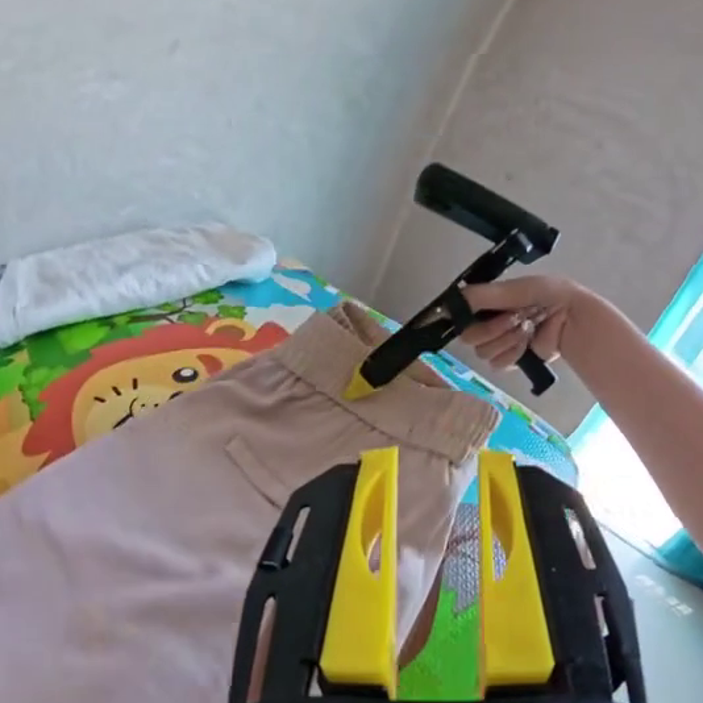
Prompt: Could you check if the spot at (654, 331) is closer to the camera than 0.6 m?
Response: No.

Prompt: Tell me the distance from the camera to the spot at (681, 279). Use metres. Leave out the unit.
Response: 0.966

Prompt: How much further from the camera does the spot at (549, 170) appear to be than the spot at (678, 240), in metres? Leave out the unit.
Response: 0.233

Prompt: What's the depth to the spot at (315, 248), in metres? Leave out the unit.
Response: 1.359

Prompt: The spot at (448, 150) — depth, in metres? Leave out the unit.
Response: 1.403

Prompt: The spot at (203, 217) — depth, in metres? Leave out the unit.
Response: 0.973

